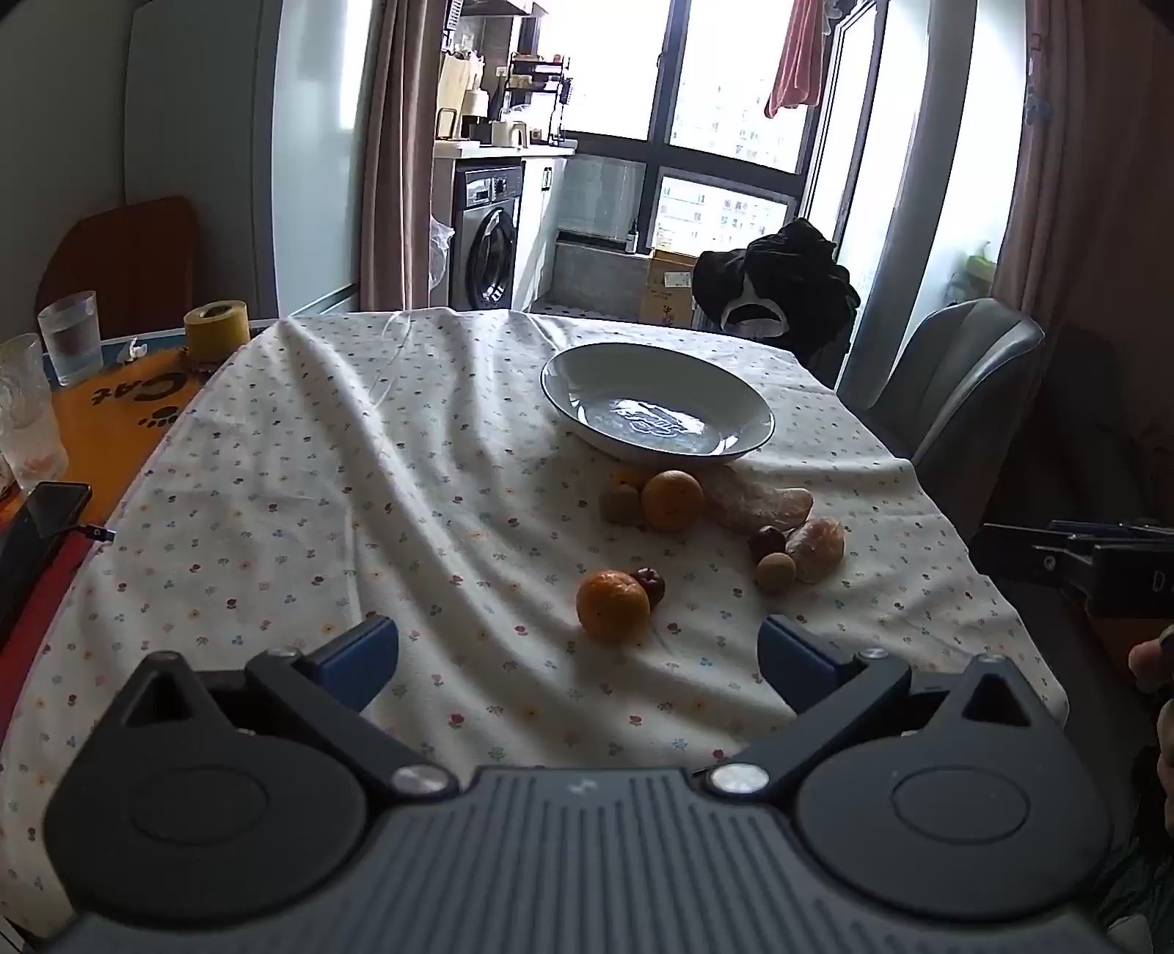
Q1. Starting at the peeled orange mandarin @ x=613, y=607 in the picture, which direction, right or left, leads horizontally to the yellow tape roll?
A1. left

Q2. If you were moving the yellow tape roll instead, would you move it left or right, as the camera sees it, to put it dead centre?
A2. right

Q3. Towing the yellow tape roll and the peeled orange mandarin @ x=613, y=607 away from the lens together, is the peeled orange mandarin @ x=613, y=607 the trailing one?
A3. yes

